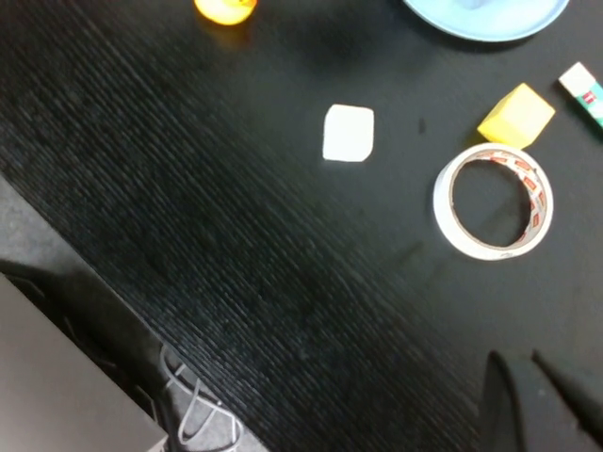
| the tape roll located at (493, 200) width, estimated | 9.5 centimetres |
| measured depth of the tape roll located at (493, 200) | 46.8 centimetres |
